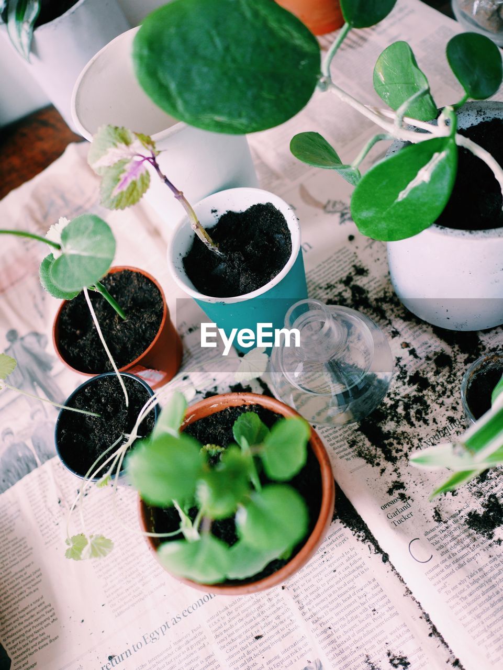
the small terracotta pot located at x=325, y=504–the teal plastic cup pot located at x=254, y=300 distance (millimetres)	119
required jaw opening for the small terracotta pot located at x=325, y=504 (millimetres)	98
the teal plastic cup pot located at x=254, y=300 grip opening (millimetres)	74
